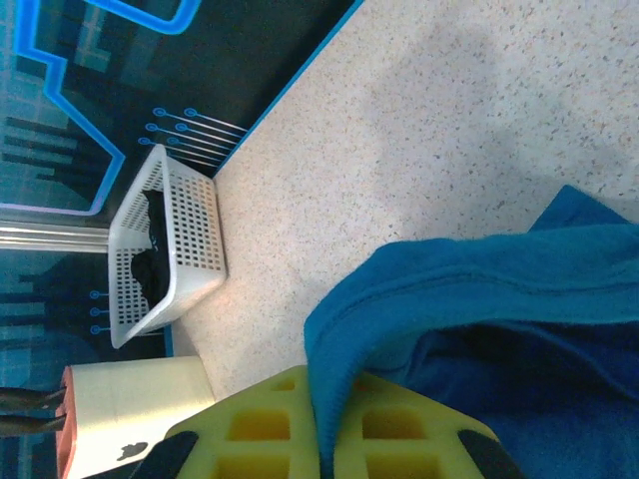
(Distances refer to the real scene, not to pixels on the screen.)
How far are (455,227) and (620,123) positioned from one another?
12.8 centimetres

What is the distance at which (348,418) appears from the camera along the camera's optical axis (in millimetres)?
67

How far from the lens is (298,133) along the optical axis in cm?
50.8

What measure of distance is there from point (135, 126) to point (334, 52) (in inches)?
12.63

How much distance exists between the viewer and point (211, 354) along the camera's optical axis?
2.159 feet

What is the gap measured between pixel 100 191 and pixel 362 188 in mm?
542

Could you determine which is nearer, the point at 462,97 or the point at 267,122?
the point at 462,97

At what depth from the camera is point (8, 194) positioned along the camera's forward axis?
2.182 feet

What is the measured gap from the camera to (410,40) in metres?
0.376

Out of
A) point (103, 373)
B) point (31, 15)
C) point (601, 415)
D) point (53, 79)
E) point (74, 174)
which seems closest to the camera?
point (601, 415)

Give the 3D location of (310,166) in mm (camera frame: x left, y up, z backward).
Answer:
(14, 96, -485)

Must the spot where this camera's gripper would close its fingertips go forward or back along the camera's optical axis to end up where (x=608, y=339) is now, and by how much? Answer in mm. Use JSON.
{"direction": "forward", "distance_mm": 137}

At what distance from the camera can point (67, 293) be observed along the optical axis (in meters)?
0.783

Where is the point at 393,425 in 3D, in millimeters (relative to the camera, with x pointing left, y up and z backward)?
(-13, -33, -71)

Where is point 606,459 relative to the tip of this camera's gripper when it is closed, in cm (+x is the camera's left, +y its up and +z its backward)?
(-16.5, -9.1, -13.3)

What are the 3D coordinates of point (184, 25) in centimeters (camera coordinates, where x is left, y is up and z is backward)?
(15.8, 25.3, -44.8)

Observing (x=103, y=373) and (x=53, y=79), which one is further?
(x=103, y=373)

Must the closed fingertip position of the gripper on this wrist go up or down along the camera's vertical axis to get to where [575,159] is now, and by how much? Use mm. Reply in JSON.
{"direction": "up", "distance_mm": 92}

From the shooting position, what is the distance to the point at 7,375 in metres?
0.677

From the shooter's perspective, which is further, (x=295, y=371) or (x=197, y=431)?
(x=295, y=371)

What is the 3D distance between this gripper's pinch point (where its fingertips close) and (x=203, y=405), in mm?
605

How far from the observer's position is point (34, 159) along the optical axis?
23.67 inches

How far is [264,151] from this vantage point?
571 mm

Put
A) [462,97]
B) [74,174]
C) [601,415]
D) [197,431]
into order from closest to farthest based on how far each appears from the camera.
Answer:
1. [197,431]
2. [601,415]
3. [462,97]
4. [74,174]

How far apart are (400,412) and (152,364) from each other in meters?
0.655

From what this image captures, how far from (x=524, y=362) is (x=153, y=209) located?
24.66 inches

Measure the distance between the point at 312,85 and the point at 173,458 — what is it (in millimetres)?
494
